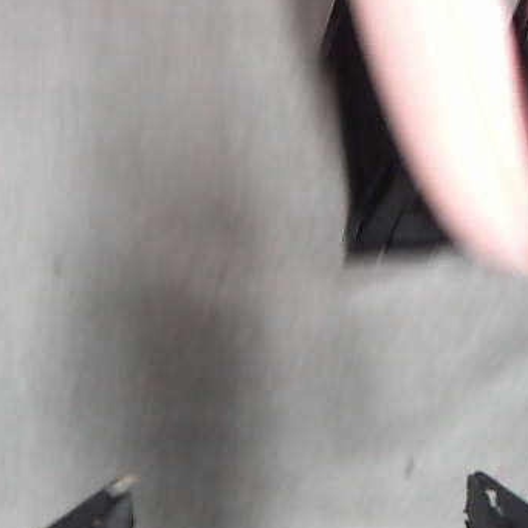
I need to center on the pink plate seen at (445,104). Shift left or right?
right
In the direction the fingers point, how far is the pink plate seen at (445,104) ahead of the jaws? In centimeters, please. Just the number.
12.7
